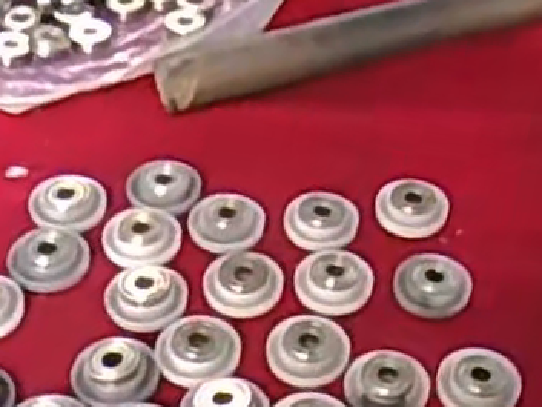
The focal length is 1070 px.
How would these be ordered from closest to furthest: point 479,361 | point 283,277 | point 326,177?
1. point 479,361
2. point 283,277
3. point 326,177

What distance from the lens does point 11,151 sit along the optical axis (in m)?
0.534

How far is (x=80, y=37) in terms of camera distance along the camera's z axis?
0.608 metres

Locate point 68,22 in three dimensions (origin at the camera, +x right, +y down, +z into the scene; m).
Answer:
(-0.111, -0.100, 0.614)

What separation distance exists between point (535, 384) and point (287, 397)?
0.102 metres

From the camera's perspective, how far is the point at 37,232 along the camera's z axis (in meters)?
0.484

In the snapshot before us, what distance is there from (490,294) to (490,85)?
15.3cm

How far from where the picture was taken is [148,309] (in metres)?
0.460

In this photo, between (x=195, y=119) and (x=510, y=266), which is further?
(x=195, y=119)

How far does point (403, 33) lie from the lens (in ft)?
1.869

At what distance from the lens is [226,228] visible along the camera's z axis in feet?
1.620

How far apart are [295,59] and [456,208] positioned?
0.114 m

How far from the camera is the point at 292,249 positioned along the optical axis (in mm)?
489

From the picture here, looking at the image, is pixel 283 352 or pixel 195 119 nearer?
pixel 283 352

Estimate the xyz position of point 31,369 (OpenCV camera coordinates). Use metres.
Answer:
(-0.097, 0.068, 0.443)

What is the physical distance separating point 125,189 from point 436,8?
0.195m

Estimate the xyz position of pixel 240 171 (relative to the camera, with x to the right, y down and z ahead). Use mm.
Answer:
(-14, -15, 522)

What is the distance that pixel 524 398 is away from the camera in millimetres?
423

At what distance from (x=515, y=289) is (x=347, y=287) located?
0.076 metres

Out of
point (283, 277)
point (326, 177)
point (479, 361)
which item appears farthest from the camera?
point (326, 177)

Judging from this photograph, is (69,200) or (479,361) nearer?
(479,361)

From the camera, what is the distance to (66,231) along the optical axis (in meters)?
0.490

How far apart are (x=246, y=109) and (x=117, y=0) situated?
0.127 meters
